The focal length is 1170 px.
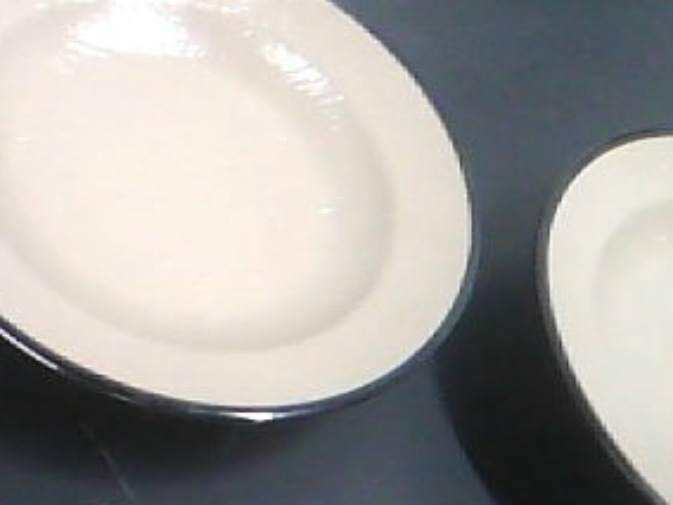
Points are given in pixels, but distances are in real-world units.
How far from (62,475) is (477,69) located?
31.5 cm

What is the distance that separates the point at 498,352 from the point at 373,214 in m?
0.095

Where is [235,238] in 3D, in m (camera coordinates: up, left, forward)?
(0.005, 0.035, 0.410)

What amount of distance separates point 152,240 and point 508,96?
25.4 centimetres

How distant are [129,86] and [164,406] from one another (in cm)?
13.8

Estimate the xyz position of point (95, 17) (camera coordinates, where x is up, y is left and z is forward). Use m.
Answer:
(0.088, 0.090, 0.439)

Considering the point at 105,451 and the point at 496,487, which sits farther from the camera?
the point at 496,487

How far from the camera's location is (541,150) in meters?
0.576

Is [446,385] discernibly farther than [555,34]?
No

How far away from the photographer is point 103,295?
0.374 m

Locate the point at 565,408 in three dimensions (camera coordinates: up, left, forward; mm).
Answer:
(-64, -92, 482)

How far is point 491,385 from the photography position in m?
0.475

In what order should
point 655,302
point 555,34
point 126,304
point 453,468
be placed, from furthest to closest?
point 555,34 > point 655,302 > point 453,468 > point 126,304

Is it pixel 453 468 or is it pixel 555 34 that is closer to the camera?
pixel 453 468

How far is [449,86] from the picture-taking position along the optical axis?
580mm

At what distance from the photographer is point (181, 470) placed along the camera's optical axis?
39.8 centimetres

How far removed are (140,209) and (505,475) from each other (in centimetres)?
17.2

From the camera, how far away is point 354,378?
14.92 inches

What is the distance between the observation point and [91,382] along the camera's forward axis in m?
0.346

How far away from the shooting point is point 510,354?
490 mm

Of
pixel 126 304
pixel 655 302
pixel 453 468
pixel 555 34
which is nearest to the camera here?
pixel 126 304

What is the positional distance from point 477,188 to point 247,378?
205mm

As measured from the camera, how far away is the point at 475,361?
18.89 inches
